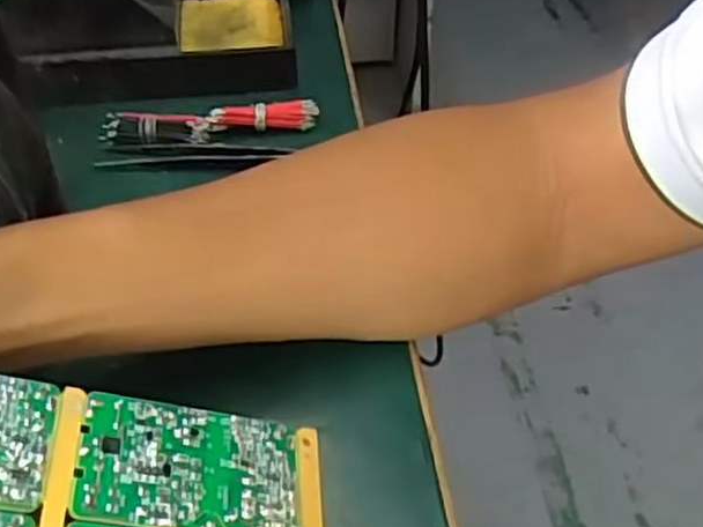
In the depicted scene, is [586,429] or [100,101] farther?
[586,429]

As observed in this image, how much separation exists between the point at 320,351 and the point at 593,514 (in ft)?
3.052

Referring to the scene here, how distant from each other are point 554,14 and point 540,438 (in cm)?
135.3

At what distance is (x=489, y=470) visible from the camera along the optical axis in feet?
3.671

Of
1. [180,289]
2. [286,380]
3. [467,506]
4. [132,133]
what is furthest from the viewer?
[467,506]

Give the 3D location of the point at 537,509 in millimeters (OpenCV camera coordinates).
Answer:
(248, 333, 1100)

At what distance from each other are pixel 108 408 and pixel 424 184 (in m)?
0.136

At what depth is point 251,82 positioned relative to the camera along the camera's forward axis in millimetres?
416

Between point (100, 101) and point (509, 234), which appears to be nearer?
point (509, 234)

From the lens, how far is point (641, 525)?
109.9 cm

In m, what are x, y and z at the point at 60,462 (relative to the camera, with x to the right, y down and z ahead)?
(-0.076, 0.052, 0.200)

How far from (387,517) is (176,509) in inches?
3.16

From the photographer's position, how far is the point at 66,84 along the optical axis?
398mm

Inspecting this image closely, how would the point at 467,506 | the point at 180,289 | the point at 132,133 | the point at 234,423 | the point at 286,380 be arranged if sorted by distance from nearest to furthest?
1. the point at 234,423
2. the point at 180,289
3. the point at 286,380
4. the point at 132,133
5. the point at 467,506

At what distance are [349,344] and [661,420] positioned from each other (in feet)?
3.471

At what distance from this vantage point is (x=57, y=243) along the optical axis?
0.772 ft

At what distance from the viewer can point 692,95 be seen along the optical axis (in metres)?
0.261

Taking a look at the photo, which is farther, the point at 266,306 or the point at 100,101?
the point at 100,101

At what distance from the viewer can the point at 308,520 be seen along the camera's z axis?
220mm

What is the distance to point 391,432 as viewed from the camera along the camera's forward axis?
28.1 centimetres

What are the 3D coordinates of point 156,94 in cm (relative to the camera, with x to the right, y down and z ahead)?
(-10.5, -9.1, 41.1)

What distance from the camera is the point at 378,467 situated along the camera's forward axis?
271mm
